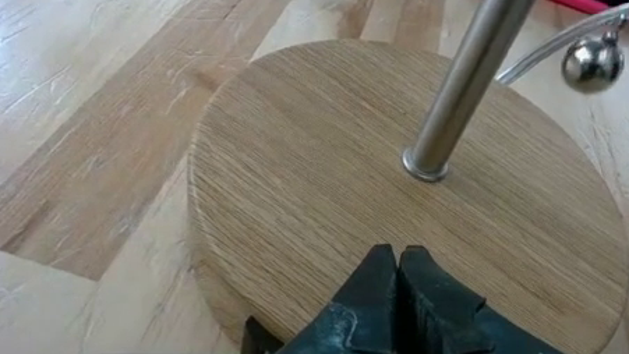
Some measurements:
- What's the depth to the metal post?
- 11.0 centimeters
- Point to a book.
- no book in view
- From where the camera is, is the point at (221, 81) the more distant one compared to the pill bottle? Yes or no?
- not in frame
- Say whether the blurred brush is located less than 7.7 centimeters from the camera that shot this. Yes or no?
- no blurred brush in view
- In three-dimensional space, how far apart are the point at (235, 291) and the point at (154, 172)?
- 5.8 centimeters
